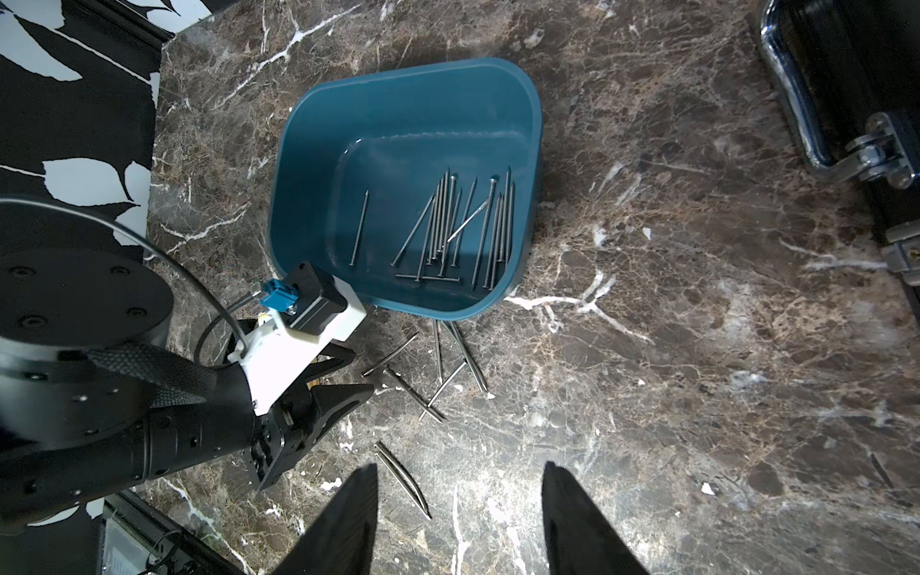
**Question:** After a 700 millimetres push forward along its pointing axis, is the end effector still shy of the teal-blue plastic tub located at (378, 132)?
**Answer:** No

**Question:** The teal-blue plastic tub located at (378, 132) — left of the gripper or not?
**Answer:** Yes

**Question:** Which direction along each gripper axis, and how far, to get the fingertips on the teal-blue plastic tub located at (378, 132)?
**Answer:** Left by 80 millimetres, up by 79 millimetres, forward by 292 millimetres

